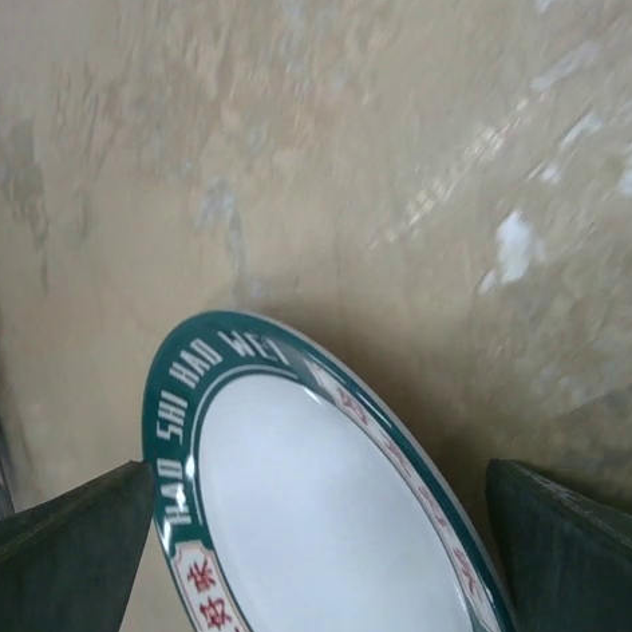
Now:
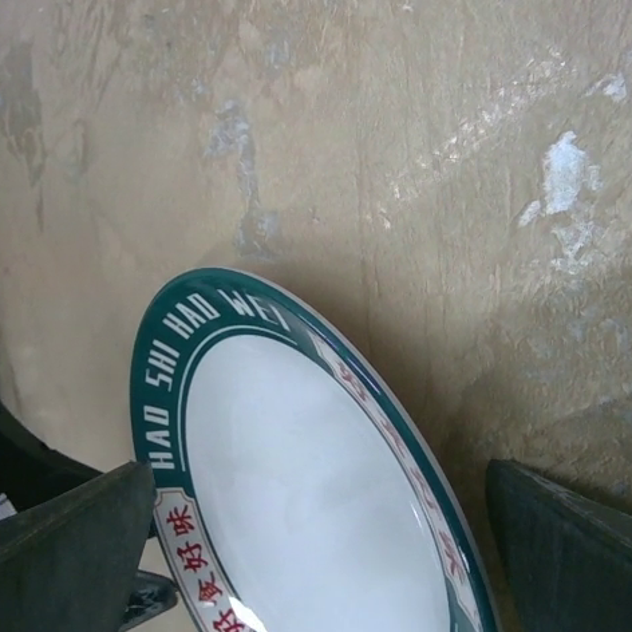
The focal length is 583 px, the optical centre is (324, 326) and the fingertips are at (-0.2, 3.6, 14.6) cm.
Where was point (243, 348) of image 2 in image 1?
[247, 390]
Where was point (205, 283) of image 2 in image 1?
[206, 326]
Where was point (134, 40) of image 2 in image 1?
[127, 121]
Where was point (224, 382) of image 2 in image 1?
[232, 425]
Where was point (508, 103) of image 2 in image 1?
[461, 185]
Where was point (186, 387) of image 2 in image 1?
[197, 437]
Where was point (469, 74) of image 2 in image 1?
[426, 158]
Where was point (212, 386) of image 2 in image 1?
[220, 431]
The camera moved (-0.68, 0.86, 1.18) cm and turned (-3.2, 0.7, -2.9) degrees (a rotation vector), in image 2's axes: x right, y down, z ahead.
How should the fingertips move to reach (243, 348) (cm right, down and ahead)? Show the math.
Same point in image 1: (247, 390)
Lens distortion: small
With the camera's turn undone = (247, 390) rotated by (3.2, -0.7, 2.9) degrees = (238, 353)
Disparity in x = 238 - 243 = -5 px, too small to triangulate
Depth ≈ 21.3 cm
Right of the camera = (x - centre x) * depth / focal length = (243 - 324) * 21.3 / 583 = -3.0 cm
Down from the camera = (y - centre y) * depth / focal length = (348 - 326) * 21.3 / 583 = 0.8 cm
Offset = (right, down, depth) - fingertips = (-3.0, 0.8, 21.3) - (-0.2, 3.6, 14.6) = (-2.8, -2.8, 6.7) cm
If I closed now, would that point be between the fingertips? no
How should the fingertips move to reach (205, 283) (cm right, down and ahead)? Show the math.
Same point in image 1: (206, 326)
Lens distortion: small
With the camera's turn undone = (206, 326) rotated by (3.2, -0.7, 2.9) degrees = (199, 287)
Disparity in x = 199 - 205 = -6 px, too small to triangulate
Depth ≈ 19.9 cm
Right of the camera = (x - centre x) * depth / focal length = (205 - 324) * 19.9 / 583 = -4.1 cm
Down from the camera = (y - centre y) * depth / focal length = (283 - 326) * 19.9 / 583 = -1.5 cm
Offset = (right, down, depth) - fingertips = (-4.1, -1.5, 19.9) - (-0.2, 3.6, 14.6) = (-3.9, -5.1, 5.3) cm
If I closed now, would that point be between the fingertips? no
